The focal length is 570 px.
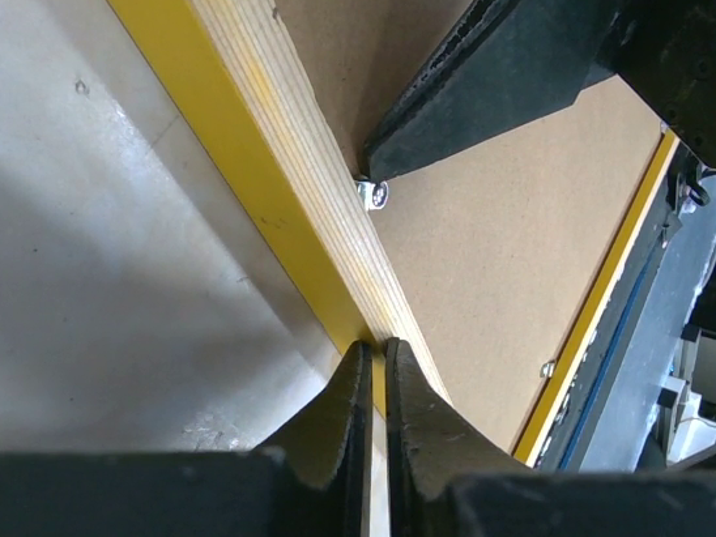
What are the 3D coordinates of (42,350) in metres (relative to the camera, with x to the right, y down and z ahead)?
(-0.052, 0.014, 0.094)

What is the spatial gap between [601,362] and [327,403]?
431 millimetres

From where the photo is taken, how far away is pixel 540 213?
245mm

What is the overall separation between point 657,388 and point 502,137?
759mm

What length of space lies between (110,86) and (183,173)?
0.020 metres

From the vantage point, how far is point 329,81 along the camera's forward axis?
12.7 centimetres

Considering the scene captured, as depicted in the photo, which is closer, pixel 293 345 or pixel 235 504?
pixel 235 504

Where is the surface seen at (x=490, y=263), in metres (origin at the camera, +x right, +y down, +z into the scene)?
(0.052, -0.002, 0.218)

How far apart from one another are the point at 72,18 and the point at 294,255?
0.060 m

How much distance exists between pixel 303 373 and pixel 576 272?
0.213 m

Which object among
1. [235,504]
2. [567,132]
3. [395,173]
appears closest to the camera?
[235,504]

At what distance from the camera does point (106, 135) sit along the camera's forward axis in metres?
0.094

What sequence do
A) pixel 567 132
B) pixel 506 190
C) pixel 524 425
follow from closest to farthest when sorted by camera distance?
pixel 506 190 < pixel 567 132 < pixel 524 425

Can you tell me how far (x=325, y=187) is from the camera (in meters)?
0.112

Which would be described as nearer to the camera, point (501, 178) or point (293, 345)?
point (293, 345)

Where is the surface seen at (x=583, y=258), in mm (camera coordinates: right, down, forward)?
(128, -6, 315)

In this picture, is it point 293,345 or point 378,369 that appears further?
point 293,345

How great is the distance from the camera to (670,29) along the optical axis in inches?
5.15

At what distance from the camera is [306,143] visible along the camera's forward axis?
10.4cm

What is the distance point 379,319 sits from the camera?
138 mm

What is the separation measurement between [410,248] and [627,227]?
0.819 ft

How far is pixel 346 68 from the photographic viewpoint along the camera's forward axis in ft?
0.427

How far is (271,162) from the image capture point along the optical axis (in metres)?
0.102
